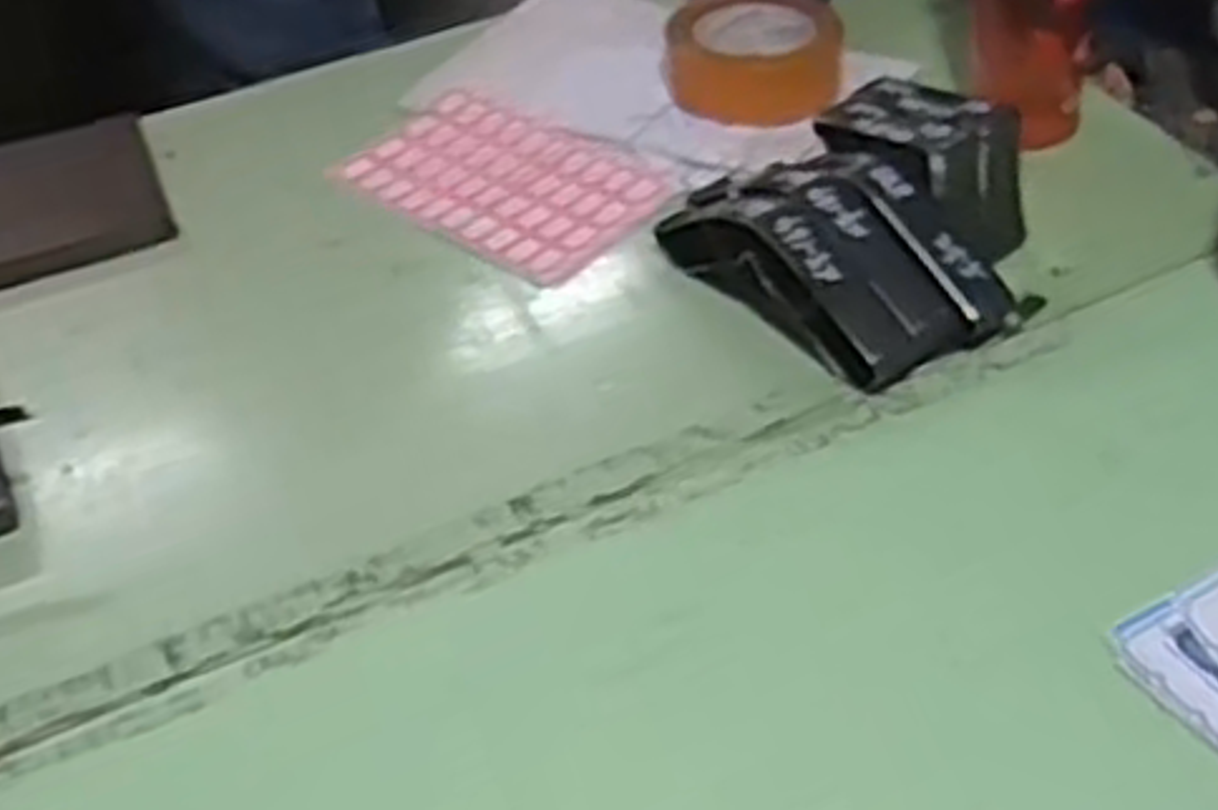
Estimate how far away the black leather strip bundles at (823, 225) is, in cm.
92.1
